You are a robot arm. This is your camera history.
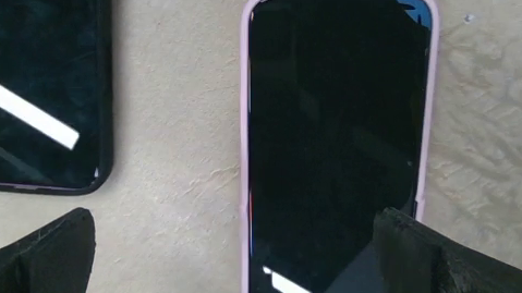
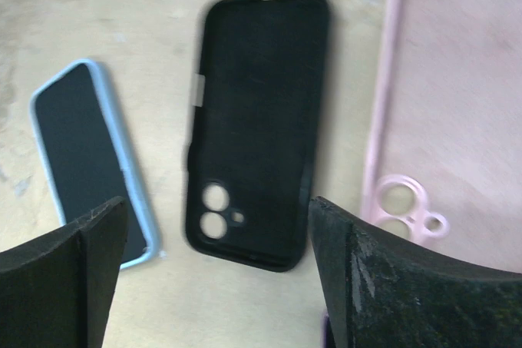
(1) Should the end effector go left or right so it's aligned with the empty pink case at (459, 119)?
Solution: Right
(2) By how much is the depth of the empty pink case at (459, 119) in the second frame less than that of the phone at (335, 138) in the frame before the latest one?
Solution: 4.0 cm
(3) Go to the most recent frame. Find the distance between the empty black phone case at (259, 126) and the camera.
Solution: Roughly 18.9 cm
